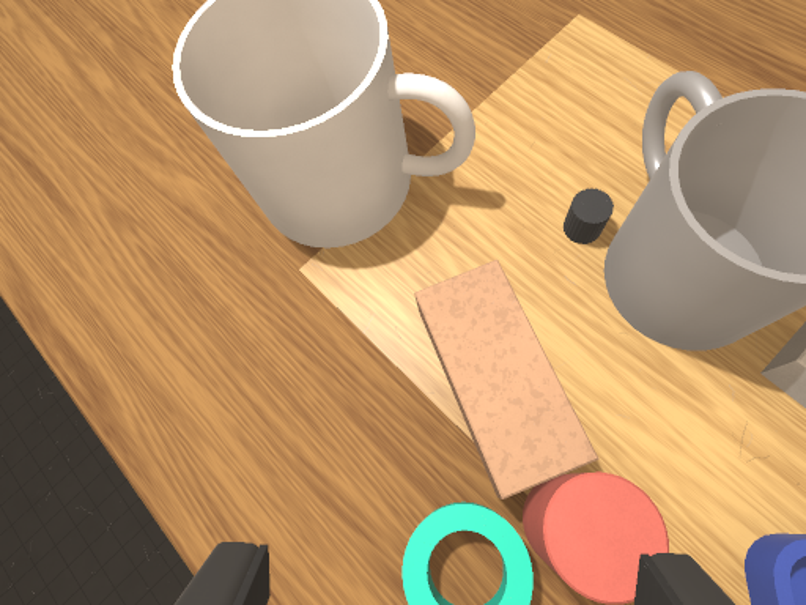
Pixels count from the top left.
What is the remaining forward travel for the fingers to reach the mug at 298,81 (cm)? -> Around 20.2cm forward.
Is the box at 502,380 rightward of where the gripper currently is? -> Yep.
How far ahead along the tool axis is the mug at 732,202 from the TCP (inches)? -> Approx. 6.2in.
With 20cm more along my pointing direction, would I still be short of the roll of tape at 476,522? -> Nope.
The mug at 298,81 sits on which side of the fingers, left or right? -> Left, no doubt.
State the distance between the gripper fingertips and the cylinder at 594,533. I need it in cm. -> About 8.2cm from the cylinder at 594,533.
